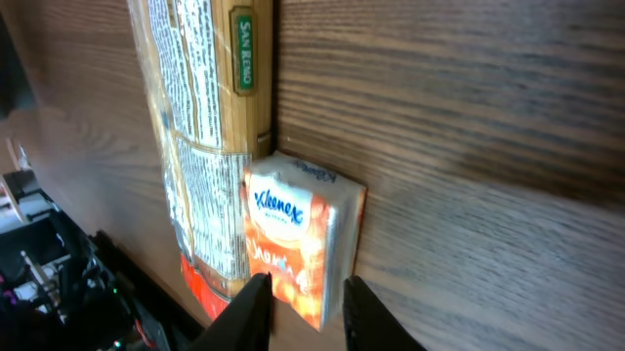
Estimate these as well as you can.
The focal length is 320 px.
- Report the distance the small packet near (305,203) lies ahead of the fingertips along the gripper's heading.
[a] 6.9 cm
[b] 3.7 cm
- b
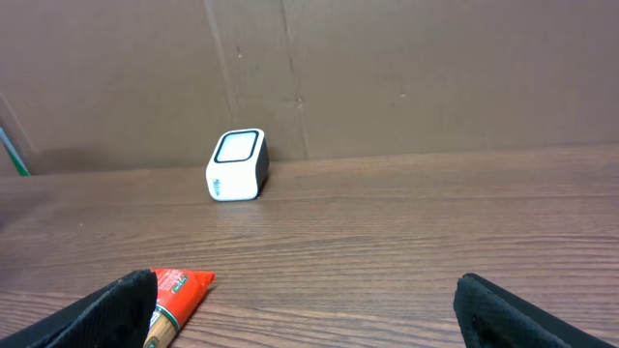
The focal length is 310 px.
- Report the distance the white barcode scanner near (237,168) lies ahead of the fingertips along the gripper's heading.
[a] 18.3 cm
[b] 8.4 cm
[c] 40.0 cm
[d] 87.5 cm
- c
